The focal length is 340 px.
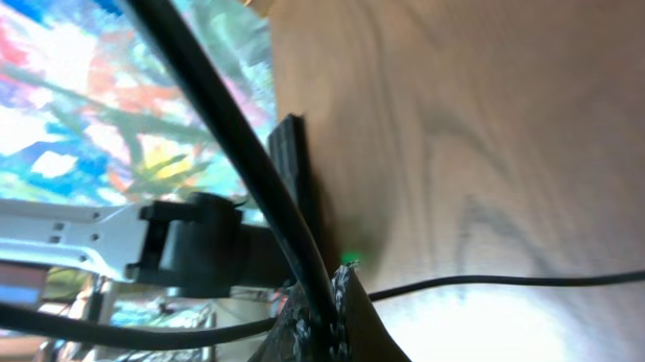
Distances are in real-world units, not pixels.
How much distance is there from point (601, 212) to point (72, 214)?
14.80 inches

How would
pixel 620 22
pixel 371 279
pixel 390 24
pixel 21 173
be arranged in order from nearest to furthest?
pixel 620 22, pixel 371 279, pixel 390 24, pixel 21 173

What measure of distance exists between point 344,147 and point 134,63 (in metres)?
0.663

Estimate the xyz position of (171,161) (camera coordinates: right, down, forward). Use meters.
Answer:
(-0.492, -0.065, 1.104)

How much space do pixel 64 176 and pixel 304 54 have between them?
98.3cm

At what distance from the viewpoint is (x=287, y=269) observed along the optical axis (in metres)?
0.341

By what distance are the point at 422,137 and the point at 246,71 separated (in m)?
0.662

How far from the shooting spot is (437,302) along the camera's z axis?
0.830 ft

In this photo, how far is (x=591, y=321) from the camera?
7.14 inches

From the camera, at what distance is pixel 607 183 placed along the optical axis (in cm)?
19.0

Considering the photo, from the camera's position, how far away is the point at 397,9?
1.223 ft

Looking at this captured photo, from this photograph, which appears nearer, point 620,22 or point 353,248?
point 620,22

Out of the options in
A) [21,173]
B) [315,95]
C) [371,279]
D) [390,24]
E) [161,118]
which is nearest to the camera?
[371,279]

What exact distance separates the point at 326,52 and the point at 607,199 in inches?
14.64

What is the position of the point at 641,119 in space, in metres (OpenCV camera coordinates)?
(0.176, -0.034, 0.185)

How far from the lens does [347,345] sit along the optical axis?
0.190 ft

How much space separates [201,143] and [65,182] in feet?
1.572

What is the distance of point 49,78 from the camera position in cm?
78.1

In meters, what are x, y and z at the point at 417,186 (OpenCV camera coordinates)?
(0.083, 0.004, 0.293)

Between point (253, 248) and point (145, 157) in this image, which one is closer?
point (253, 248)

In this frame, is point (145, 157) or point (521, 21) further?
point (145, 157)

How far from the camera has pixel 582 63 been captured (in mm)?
214

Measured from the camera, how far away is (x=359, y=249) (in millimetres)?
329
